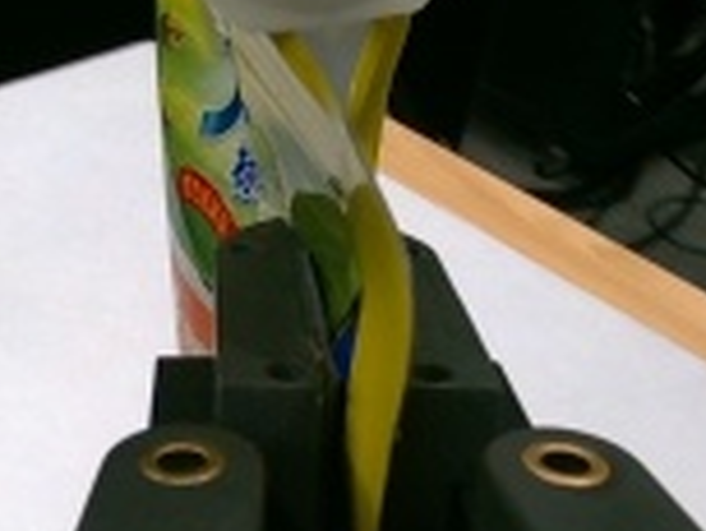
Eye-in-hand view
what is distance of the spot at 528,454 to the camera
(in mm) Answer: 76 mm.
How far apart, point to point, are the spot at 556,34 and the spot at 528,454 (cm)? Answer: 166.6 cm.
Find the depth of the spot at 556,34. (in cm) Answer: 166.7 cm.
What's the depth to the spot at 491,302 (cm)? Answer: 48.8 cm.
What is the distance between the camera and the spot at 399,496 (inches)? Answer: 3.4 in.
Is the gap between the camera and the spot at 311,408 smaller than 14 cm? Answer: Yes.
